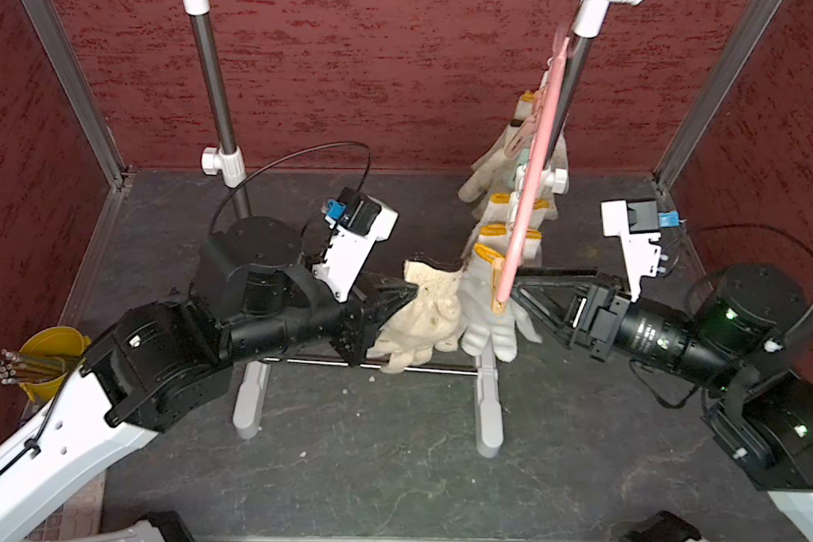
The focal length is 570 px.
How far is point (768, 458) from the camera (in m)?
0.44
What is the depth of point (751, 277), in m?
0.45
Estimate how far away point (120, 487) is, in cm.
82.7
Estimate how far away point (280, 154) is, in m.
1.24
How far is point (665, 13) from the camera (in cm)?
97.9
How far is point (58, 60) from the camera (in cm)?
102.0
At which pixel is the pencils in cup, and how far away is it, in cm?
(10, 368), 75.4 cm
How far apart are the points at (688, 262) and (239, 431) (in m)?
0.91
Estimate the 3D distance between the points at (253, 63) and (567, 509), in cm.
89.0
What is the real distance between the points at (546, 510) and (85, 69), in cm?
107.3
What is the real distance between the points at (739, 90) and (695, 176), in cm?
19.6
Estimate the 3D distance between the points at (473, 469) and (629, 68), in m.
0.76
